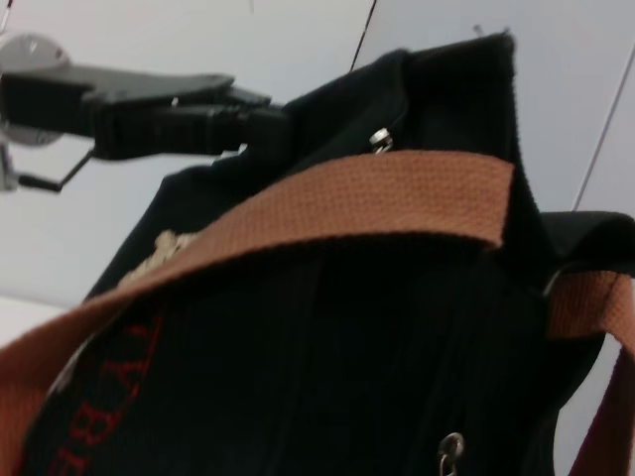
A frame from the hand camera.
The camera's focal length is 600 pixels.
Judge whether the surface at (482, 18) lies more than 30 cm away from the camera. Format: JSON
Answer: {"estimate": true}
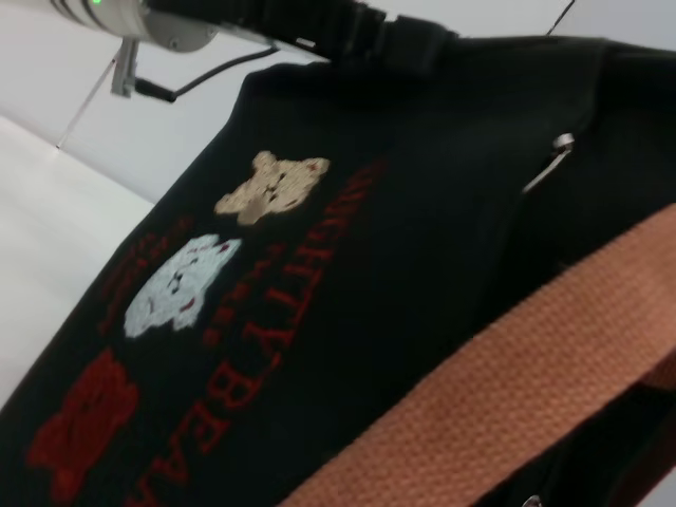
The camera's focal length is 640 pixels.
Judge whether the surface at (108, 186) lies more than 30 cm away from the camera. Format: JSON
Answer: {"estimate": true}
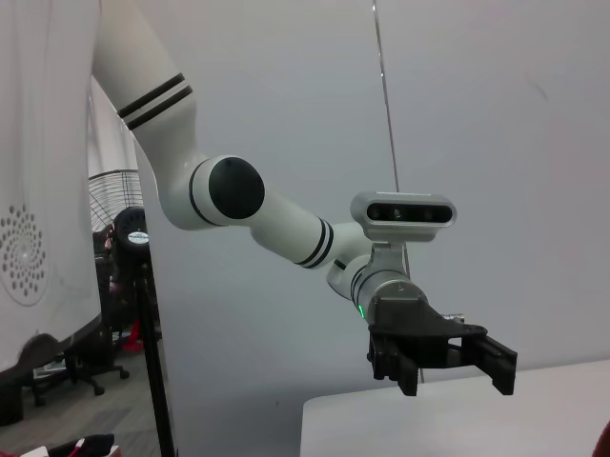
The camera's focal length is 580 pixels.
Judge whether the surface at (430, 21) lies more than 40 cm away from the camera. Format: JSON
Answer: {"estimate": true}
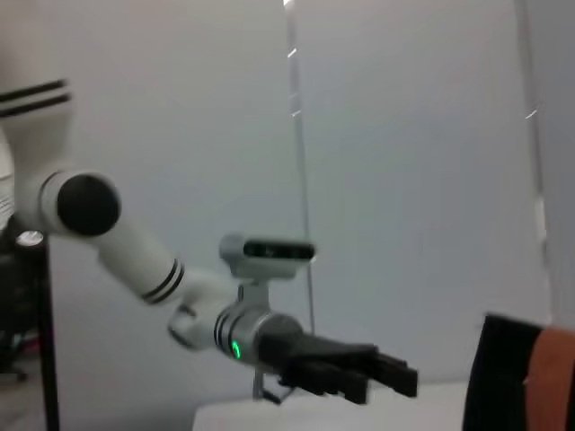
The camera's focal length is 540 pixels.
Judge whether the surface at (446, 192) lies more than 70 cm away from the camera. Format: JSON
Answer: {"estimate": true}
